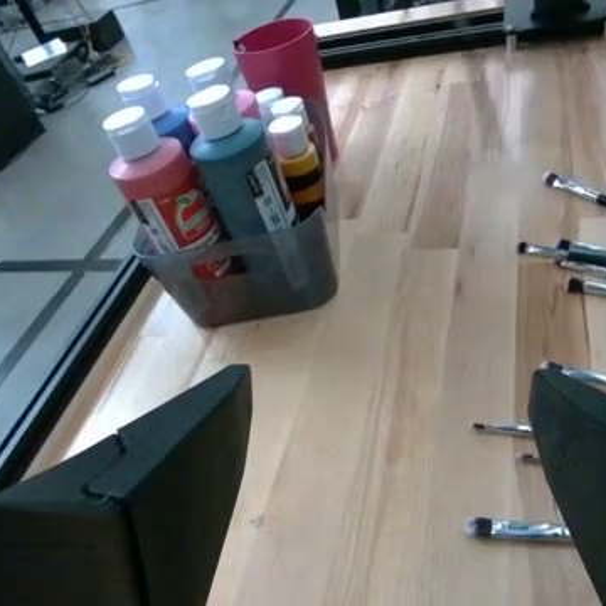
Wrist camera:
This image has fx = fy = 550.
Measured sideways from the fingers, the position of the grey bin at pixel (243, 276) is 8 centimeters to the left.
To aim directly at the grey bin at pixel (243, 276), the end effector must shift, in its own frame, down.
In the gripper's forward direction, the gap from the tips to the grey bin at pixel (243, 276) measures 28 centimeters.
